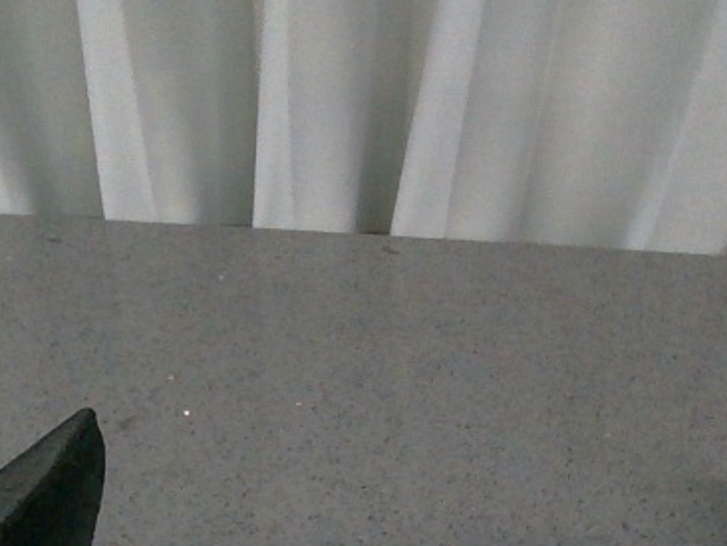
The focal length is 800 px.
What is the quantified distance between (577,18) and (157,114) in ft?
1.081

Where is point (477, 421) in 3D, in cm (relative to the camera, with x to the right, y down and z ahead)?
(7.0, 9.2, 49.0)

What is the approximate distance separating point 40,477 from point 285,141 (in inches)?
22.36

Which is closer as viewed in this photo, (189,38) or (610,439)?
(610,439)

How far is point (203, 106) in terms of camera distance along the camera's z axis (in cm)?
65.4

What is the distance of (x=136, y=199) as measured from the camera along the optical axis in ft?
2.218

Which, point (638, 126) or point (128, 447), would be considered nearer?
point (128, 447)

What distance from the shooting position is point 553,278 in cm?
63.5

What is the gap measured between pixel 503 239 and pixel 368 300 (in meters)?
0.155

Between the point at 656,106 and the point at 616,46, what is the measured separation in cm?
6.0

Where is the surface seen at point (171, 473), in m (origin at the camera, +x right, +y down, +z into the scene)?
(-0.108, 0.113, 0.444)

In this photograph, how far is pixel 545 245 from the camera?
0.684 metres

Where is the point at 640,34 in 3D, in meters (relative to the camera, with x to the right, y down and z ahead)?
(0.204, -0.176, 0.586)

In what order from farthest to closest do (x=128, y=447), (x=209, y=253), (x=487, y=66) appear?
(x=209, y=253), (x=487, y=66), (x=128, y=447)

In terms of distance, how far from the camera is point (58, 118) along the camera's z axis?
2.190 feet

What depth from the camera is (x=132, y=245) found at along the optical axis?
657 mm

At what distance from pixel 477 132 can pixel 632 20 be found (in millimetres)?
138

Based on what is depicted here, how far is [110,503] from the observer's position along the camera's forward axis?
42.4 cm

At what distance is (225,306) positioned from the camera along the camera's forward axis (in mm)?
585

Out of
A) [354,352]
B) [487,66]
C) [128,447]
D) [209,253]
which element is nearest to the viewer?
[128,447]

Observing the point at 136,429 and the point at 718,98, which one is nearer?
the point at 136,429

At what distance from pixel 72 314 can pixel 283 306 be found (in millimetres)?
152

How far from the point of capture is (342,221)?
2.245ft
